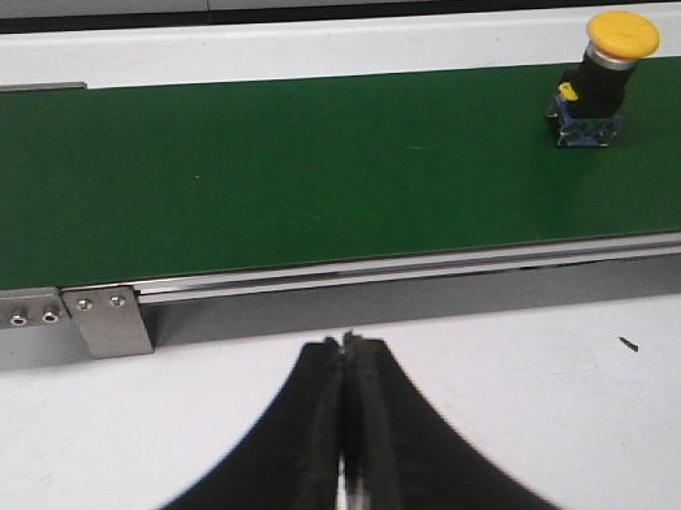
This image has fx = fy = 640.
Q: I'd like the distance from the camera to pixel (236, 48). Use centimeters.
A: 54.8 cm
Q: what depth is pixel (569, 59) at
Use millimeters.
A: 566 mm
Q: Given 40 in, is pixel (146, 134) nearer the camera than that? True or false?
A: true
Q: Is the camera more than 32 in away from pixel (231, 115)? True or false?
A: false
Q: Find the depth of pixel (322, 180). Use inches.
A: 14.5 in
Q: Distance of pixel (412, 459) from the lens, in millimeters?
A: 77 mm
